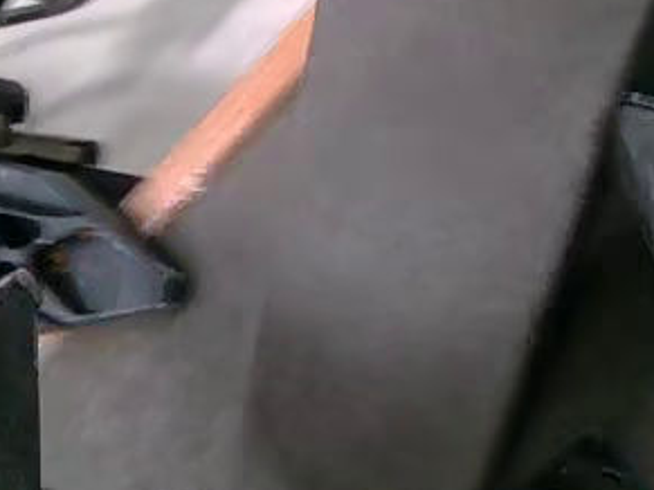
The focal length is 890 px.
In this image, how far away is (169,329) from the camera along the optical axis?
14.0 cm

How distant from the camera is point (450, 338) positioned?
10.5 centimetres

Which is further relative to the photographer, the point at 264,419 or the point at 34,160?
the point at 34,160

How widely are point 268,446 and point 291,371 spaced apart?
0.039 ft

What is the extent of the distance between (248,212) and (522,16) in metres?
0.053

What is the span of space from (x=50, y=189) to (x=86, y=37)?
15.0 centimetres

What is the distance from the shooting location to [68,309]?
0.145 m

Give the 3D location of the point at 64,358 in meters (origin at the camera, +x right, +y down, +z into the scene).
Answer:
(-0.045, 0.019, 0.150)

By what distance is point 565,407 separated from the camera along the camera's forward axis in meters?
0.113

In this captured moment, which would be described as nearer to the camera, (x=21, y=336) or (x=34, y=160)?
(x=21, y=336)

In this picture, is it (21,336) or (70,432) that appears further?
(70,432)

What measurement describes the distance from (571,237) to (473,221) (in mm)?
11

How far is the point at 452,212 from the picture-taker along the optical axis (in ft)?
0.339

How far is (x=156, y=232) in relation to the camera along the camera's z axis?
5.55 inches

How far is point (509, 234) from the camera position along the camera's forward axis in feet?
0.332

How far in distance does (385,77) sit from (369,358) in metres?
0.034

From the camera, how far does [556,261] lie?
0.330 ft

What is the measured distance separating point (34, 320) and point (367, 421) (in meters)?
0.042

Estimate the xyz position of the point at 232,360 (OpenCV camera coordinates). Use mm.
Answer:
(-14, 17, 133)

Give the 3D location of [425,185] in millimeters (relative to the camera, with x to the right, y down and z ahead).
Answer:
(11, -7, 104)

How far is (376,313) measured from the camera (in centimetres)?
10.8
